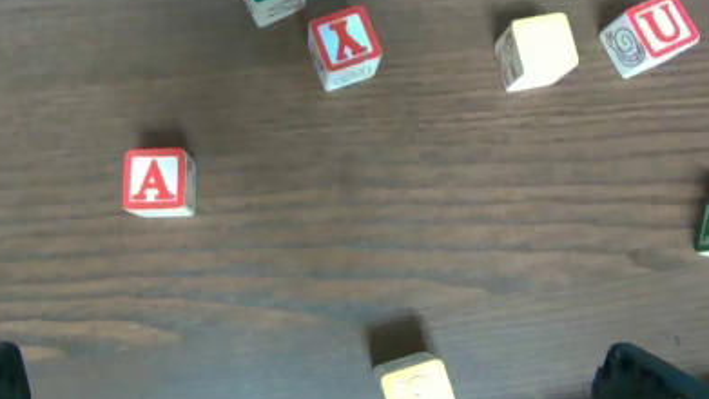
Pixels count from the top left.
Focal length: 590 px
<question>From this vantage point, how far off is point (165, 260)?</question>
<answer>12.0 inches</answer>
<question>Please report the distance between the lens and point (223, 392).</question>
<answer>11.8 inches</answer>
<question>what is distance of point (263, 372) to the camera</question>
<answer>11.9 inches</answer>
